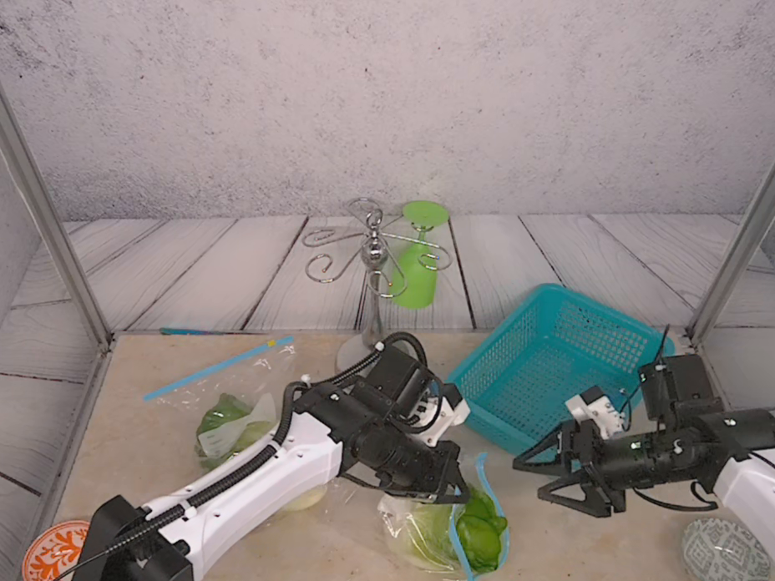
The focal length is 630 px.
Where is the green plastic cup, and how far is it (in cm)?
(417, 275), 109.3 cm
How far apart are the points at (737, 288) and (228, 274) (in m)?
0.94
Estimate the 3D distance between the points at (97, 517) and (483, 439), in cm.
70.6
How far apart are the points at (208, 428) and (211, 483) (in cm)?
47.1
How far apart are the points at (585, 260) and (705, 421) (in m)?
0.65
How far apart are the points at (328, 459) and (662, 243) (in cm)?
84.9
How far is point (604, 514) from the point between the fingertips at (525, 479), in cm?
9.6
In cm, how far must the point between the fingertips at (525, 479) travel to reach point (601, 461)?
10.7
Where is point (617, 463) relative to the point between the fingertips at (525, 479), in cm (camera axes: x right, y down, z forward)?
7.6, -3.1, -8.9
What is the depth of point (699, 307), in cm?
122.7
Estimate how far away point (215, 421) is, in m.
0.97
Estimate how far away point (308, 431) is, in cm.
57.5
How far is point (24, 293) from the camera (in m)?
1.01
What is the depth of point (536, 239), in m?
1.12
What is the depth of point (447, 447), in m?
0.71
